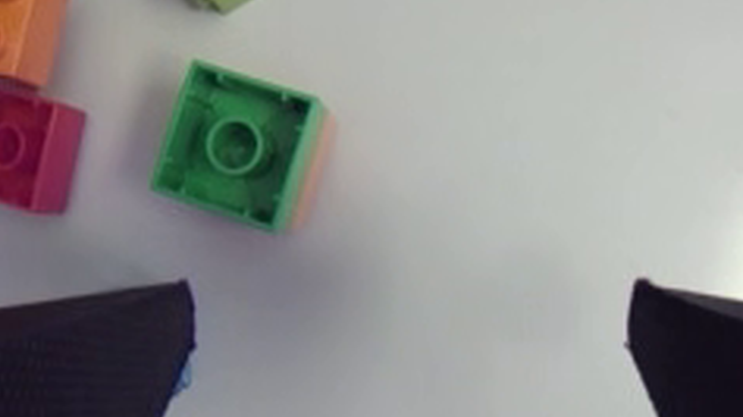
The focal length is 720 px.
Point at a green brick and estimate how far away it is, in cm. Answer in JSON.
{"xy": [236, 164], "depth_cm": 16.3}
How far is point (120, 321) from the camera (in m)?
0.080
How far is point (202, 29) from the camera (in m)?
0.202
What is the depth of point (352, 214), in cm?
19.4
